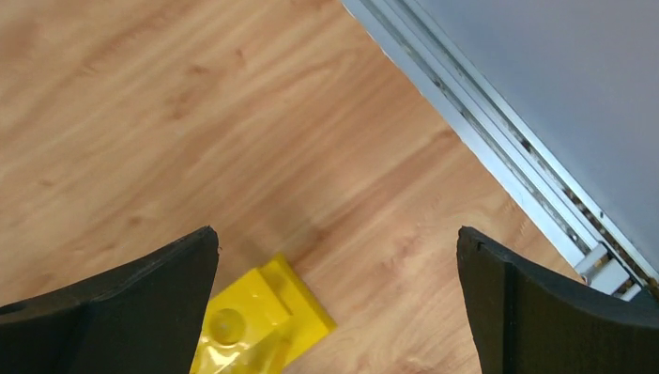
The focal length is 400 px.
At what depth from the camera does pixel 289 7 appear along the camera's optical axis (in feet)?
1.20

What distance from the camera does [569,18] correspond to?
267 mm

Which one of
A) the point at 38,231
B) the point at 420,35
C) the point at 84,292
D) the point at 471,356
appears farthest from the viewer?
the point at 420,35

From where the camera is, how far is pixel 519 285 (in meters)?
0.09

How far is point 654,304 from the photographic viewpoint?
0.35m

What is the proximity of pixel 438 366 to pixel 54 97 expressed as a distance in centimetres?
40.2

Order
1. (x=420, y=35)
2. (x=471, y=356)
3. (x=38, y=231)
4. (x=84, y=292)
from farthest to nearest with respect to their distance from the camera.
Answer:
(x=420, y=35) → (x=38, y=231) → (x=471, y=356) → (x=84, y=292)

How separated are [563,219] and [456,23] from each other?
0.21m

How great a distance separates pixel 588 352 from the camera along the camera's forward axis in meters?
0.06

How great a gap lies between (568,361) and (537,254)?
29.9cm

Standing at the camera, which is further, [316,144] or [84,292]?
[316,144]

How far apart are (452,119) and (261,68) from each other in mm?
177

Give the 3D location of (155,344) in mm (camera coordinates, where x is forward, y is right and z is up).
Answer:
(105, -44, -40)

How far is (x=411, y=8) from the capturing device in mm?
408

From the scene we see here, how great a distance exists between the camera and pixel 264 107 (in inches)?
14.05

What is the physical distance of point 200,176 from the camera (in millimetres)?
352

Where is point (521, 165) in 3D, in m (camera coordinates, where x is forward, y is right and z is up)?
(0.373, 0.183, 0.020)

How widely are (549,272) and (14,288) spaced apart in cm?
40.8

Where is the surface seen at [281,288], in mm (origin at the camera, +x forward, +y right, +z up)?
(329, -39, -81)

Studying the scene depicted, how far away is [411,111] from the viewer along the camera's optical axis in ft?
1.16

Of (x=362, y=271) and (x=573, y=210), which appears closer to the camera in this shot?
(x=362, y=271)

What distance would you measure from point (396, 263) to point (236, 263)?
13.5 centimetres
